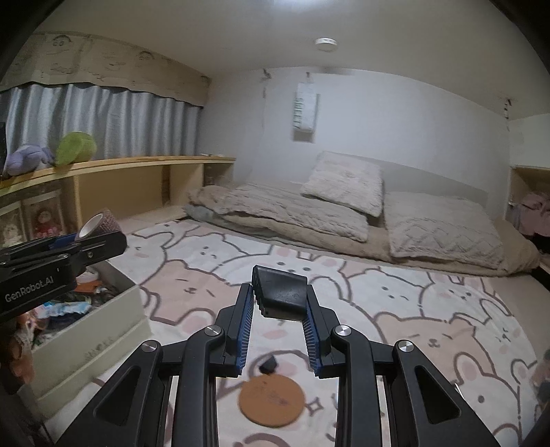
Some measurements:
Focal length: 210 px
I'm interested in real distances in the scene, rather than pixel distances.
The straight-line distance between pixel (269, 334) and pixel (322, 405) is 18 cm.
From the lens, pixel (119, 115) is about 70 cm away.
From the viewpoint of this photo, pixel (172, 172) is 110 cm away.
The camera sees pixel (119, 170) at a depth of 78 cm.
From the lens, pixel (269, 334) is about 39 cm away.
